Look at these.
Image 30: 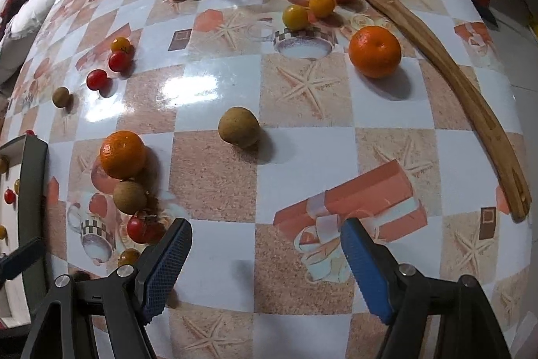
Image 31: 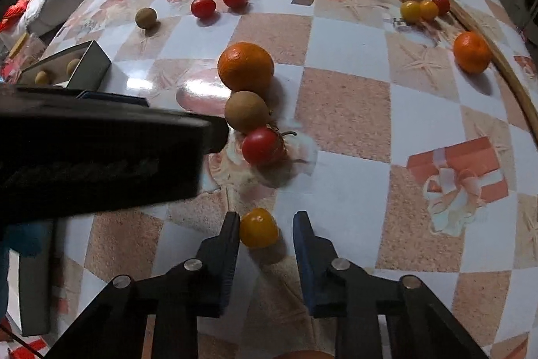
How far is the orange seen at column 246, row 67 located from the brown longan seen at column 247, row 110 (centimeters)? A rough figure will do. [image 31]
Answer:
3 cm
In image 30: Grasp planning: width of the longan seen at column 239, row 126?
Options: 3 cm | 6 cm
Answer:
3 cm
